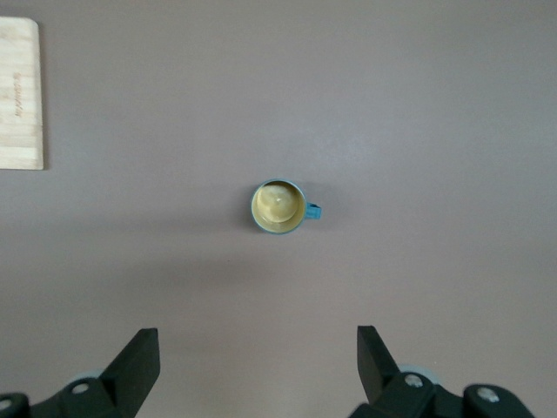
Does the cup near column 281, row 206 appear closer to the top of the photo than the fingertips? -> Yes
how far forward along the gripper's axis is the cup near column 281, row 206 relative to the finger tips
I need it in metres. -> 0.425 metres
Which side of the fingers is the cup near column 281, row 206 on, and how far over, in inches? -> Right 0.6 inches
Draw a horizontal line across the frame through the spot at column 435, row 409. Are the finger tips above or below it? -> Above
